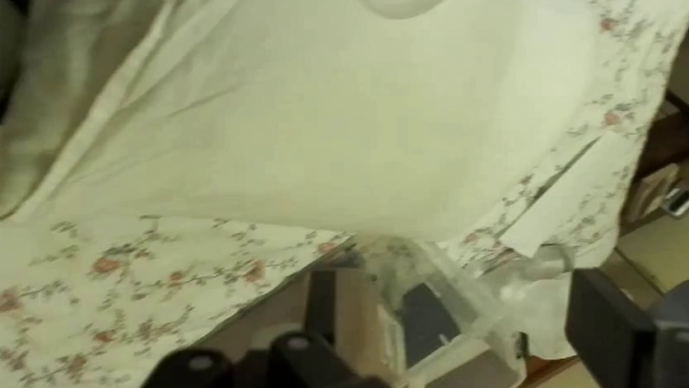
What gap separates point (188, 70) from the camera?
447 mm

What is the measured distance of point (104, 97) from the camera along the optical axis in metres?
0.45

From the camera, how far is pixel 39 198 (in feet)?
1.63

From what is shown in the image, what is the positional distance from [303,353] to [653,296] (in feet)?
7.32

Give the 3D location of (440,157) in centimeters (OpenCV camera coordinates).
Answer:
(11.0, -4.1, 68.9)

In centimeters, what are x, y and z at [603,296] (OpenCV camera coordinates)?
(6.3, 2.5, 14.5)

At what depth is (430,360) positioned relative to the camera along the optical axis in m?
1.19

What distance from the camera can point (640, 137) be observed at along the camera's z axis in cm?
120.3

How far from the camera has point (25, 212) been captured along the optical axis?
19.86 inches

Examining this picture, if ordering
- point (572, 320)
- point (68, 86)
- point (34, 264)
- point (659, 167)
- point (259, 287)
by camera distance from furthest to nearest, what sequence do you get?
point (659, 167), point (259, 287), point (34, 264), point (68, 86), point (572, 320)

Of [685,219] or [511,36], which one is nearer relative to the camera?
[511,36]

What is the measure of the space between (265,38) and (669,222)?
227.4 cm

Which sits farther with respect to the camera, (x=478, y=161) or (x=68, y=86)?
(x=478, y=161)

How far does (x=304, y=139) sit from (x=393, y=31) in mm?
124

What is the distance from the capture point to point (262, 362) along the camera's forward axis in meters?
0.12

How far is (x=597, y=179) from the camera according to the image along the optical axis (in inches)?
48.57

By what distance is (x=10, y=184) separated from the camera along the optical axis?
1.632ft

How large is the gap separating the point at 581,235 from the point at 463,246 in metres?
0.42

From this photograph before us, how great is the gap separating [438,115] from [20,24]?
394 millimetres

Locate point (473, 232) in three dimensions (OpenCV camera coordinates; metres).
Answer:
(0.241, 0.073, 1.122)

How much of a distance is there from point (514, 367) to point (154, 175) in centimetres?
83.6

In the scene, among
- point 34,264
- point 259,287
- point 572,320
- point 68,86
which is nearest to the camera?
point 572,320
